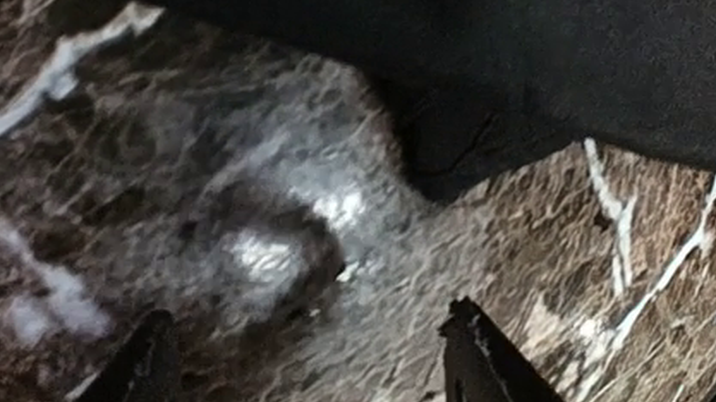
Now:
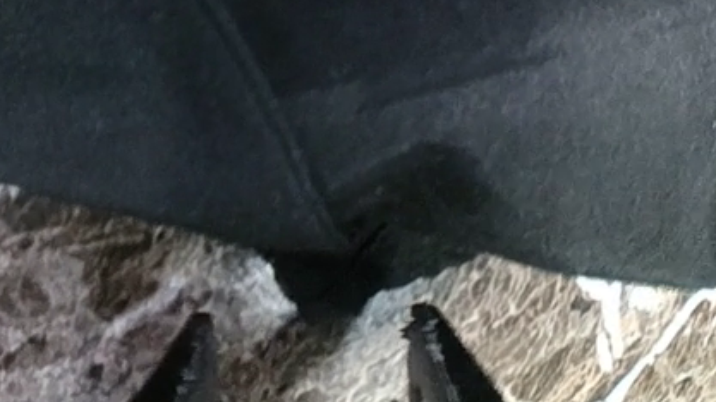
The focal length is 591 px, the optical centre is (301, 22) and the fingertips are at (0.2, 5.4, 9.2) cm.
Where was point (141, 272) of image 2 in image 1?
[248, 123]
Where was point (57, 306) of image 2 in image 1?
[162, 154]
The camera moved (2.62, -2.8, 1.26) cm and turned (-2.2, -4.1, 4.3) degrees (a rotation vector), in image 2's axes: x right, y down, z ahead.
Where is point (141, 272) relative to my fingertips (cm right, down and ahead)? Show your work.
Match in image 1: (248, 123)
Lens distortion: too large to triangulate
Depth ≈ 9.1 cm
Right of the camera ≈ -2.7 cm
Down from the camera ≈ 4.2 cm
Offset = (right, down, depth) − fingertips = (-2.7, 4.2, 9.1) − (0.2, 5.4, 9.2) = (-2.9, -1.2, -0.1) cm
Would the fingertips close on that exact spot? maybe
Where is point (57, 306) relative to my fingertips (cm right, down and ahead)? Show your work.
Match in image 1: (162, 154)
Lens distortion: too large to triangulate
Depth ≈ 8.6 cm
Right of the camera ≈ -4.1 cm
Down from the camera ≈ 4.8 cm
Offset = (right, down, depth) − fingertips = (-4.1, 4.8, 8.6) − (0.2, 5.4, 9.2) = (-4.3, -0.6, -0.6) cm
Would the fingertips close on that exact spot? maybe
